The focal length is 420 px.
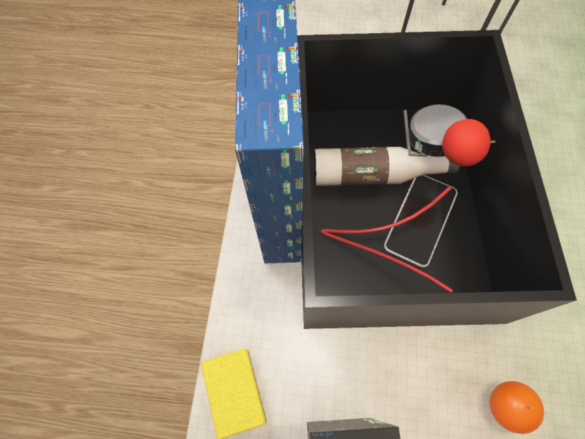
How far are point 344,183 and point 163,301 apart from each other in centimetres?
83.8

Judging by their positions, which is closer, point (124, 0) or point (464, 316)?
point (464, 316)

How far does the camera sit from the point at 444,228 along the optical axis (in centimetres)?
67.3

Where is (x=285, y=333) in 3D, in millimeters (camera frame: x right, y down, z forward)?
(-10, 168, 616)

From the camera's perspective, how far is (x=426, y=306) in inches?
18.72

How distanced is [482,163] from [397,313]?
30.1cm

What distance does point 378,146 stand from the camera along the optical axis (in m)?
0.734

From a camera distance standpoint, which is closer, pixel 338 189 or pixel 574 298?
pixel 574 298

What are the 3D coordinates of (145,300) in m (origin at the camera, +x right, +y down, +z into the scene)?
(-0.452, 0.249, 1.287)

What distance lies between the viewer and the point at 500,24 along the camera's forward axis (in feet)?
2.773

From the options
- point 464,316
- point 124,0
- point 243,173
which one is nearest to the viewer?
point 243,173

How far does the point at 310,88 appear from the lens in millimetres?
707

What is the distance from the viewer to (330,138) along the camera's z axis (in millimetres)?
742

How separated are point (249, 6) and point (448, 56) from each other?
36.9cm

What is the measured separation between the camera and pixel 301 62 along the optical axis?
1.952 feet

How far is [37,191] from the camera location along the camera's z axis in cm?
143.7

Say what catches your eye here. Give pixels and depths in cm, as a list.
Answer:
- can (432,128): 63.3 cm
- sponge (232,394): 56.2 cm
- box (270,124): 36.0 cm

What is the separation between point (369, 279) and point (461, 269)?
144 mm
